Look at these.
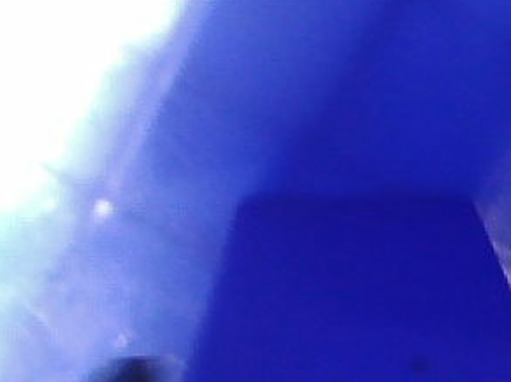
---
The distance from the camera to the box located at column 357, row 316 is 98 mm.
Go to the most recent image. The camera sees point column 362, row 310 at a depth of 99 mm.
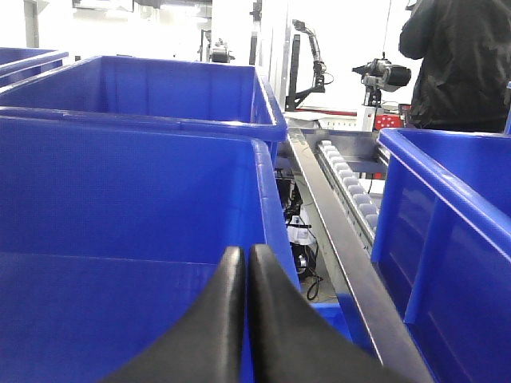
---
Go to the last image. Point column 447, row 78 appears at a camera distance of 1315 mm.
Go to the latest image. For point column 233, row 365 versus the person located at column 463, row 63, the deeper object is the person located at column 463, row 63.
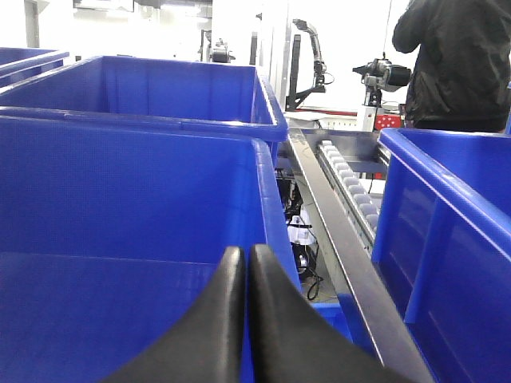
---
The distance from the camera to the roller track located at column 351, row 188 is 734 mm.
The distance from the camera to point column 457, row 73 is 1315 mm.
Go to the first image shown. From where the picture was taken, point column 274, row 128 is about 159 mm away.
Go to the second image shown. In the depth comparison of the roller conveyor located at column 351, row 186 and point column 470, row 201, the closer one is point column 470, row 201.
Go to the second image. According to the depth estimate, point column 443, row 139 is 446 mm from the camera.
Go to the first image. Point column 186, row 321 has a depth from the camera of 171 mm.
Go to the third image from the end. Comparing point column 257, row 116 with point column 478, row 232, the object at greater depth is point column 257, row 116.
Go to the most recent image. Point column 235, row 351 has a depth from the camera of 67 mm.
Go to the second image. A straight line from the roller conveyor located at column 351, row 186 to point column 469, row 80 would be 824 mm long.
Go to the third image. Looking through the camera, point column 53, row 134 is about 395 mm away.
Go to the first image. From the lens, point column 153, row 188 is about 164 mm away.
